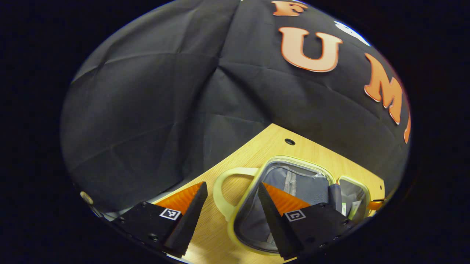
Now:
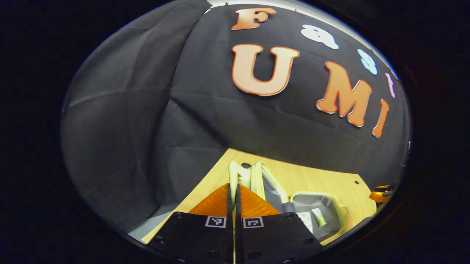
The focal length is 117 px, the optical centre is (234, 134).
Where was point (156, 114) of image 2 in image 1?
[202, 80]
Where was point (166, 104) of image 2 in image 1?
[213, 72]
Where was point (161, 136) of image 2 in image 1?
[204, 103]
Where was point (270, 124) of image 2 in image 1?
[319, 102]
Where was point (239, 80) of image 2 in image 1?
[289, 55]
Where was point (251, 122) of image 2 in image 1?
[300, 97]
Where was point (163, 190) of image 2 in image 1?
[191, 161]
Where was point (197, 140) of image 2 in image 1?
[241, 111]
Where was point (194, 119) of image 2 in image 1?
[241, 88]
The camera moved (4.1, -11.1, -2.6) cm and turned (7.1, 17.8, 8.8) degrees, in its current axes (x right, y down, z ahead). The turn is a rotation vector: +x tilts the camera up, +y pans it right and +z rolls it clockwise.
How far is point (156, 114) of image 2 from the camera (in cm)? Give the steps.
Match in image 1: (202, 80)
Lens distortion: too large to triangulate
Depth by eye ~ 58.0 cm
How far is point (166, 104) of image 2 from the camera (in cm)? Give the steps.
Match in image 1: (213, 72)
Lens distortion: too large to triangulate
Depth by eye ~ 62.9 cm
